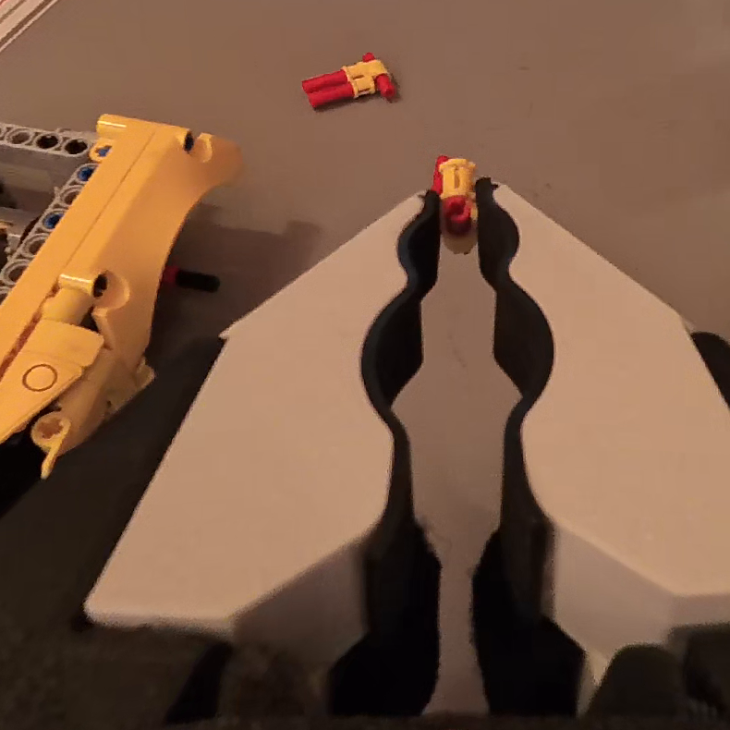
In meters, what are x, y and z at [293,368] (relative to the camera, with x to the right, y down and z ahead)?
(-0.008, -0.001, 0.093)

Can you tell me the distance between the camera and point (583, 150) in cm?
24.6

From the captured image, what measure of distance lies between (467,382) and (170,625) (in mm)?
145

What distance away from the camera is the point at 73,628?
0.071 meters

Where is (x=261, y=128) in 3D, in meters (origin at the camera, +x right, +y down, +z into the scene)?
(-0.035, -0.087, 0.262)

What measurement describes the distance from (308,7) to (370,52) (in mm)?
39

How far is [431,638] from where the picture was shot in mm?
176

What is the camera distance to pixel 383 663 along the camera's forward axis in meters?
0.175

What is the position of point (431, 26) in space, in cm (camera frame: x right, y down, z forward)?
(2.8, -14.0, 28.5)

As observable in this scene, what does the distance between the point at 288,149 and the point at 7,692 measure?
0.706 feet

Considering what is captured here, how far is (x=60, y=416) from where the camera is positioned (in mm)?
166

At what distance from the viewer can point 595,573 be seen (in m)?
0.069

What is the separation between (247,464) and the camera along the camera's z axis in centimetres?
8.2

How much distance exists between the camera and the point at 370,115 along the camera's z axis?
262mm

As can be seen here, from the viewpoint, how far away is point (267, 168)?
252 millimetres
